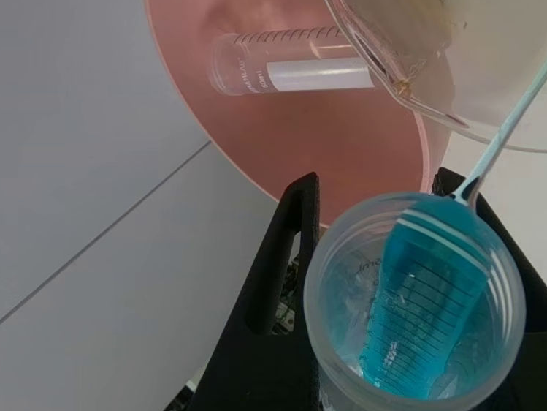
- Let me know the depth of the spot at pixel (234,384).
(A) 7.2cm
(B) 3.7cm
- A
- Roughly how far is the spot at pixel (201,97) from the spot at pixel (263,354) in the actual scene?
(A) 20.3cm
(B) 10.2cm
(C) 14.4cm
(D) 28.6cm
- A
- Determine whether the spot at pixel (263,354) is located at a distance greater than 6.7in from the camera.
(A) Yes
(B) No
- B
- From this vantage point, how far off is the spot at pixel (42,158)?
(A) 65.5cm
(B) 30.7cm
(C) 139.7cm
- B
